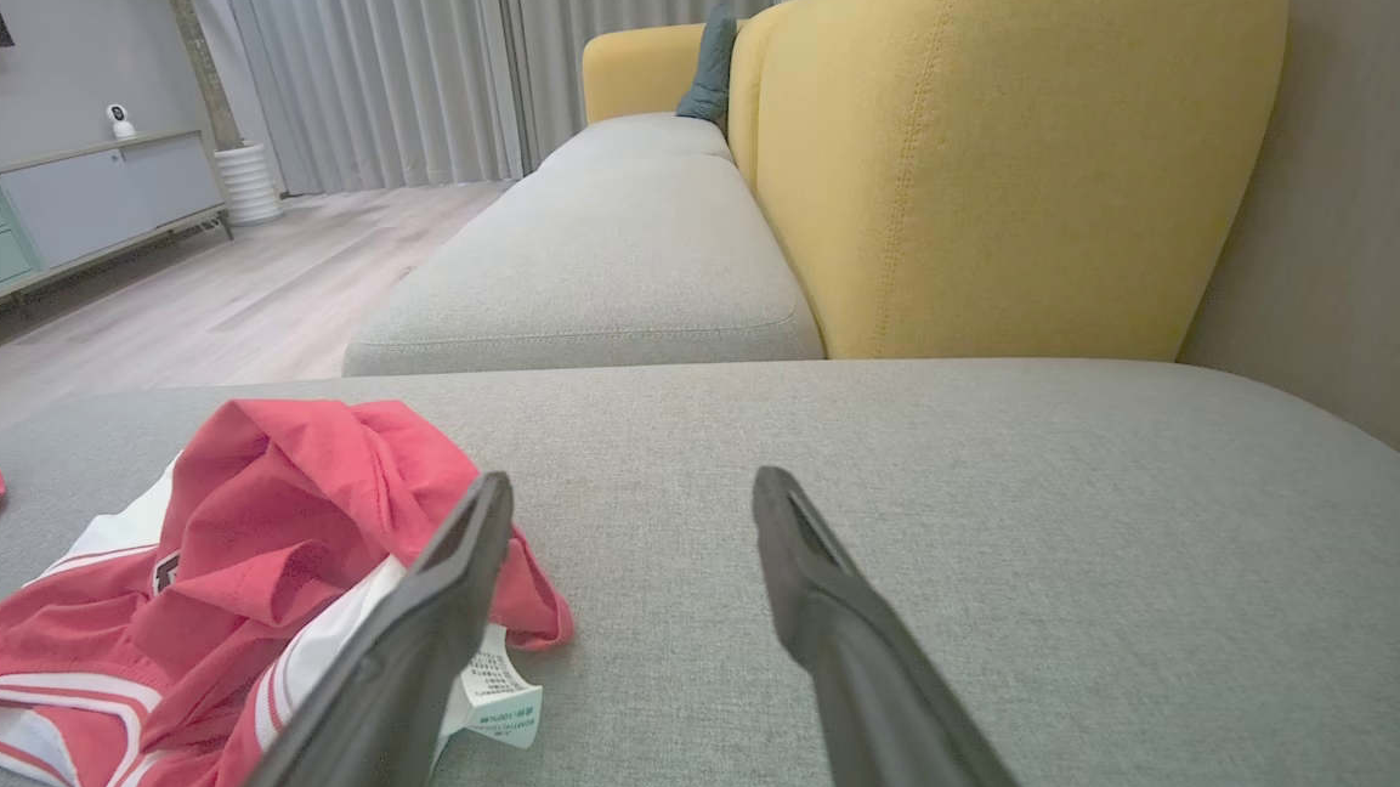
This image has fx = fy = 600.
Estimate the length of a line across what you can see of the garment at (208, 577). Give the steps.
Actual size ≈ 18.5 cm
Edge pixels: (49, 784), (342, 403)
Apparent size = √((342 − 49)² + (784 − 403)²) = 481 px
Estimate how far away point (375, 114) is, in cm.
347.7
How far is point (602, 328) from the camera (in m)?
0.647
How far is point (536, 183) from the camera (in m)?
1.309
